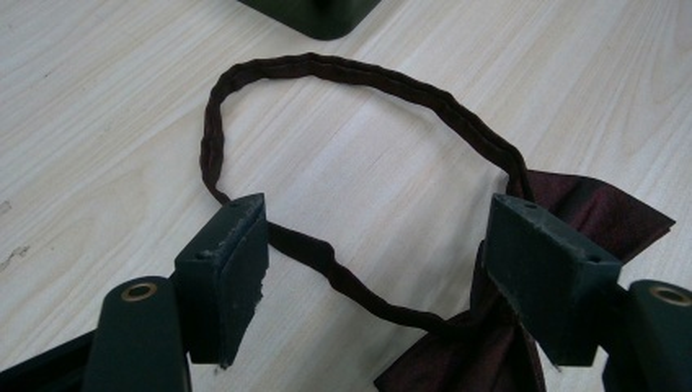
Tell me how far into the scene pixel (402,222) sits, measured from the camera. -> It's roughly 16 cm from the lens.
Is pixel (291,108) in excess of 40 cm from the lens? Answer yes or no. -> No
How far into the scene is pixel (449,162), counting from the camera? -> It's 17 cm away.
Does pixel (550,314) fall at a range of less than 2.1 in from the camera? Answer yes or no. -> No
